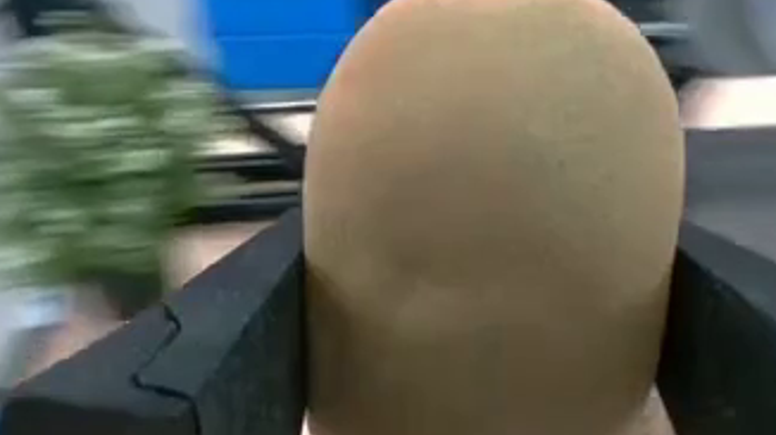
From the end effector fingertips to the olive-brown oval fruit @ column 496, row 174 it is 28 millimetres.
